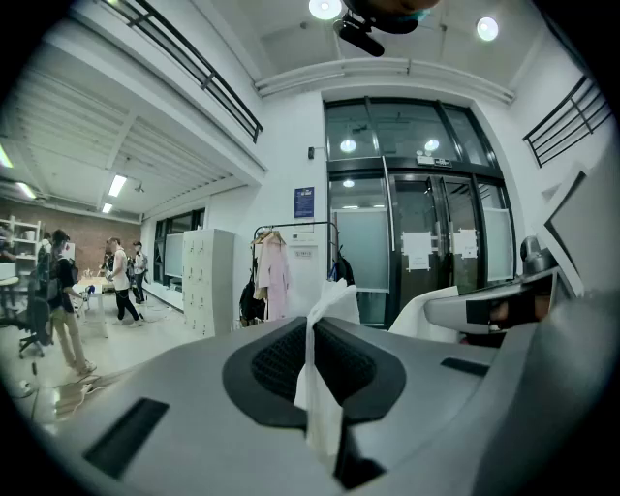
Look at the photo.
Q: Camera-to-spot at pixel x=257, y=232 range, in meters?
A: 1.82
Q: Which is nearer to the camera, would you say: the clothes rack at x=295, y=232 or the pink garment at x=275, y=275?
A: pink garment
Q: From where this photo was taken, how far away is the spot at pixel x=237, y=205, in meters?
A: 2.38
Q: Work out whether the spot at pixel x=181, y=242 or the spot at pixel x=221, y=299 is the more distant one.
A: spot at pixel x=181, y=242
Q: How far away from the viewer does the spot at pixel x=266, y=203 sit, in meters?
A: 2.22
